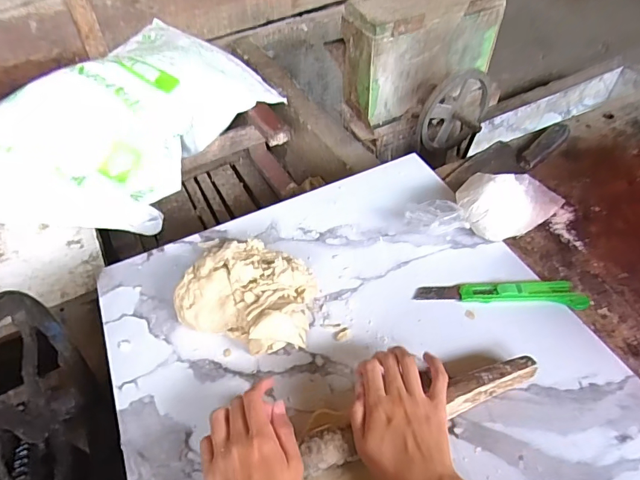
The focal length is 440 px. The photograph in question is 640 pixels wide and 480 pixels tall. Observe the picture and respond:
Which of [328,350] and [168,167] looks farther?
[168,167]

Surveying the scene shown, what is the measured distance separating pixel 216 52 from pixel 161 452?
942mm

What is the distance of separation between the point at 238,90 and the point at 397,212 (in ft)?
2.063

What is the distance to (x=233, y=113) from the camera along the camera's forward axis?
104.5cm

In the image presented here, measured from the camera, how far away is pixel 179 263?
58.3 centimetres

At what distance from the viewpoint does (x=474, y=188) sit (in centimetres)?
55.1

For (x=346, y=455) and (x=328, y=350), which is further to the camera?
(x=328, y=350)

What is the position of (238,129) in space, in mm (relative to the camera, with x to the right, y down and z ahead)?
(-211, -289, 1141)

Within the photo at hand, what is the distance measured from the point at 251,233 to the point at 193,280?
124mm

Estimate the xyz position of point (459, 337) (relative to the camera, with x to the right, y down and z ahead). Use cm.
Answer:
(15.8, 11.0, 49.1)

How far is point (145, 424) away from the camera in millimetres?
451

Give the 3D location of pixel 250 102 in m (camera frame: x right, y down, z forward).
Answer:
(-0.167, -0.333, 1.058)

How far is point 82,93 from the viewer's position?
0.907 meters

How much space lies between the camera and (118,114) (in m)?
0.922

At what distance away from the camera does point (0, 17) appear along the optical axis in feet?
3.853

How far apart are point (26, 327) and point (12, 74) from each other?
110.0cm

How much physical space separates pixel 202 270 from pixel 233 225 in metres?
0.125

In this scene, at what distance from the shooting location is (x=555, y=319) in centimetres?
48.1

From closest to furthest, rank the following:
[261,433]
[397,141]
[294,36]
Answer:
[261,433], [397,141], [294,36]

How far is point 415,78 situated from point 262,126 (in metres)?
0.370

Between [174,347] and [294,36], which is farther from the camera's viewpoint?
[294,36]

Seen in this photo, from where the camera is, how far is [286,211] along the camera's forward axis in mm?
630

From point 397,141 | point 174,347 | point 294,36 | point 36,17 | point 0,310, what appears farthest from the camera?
point 294,36
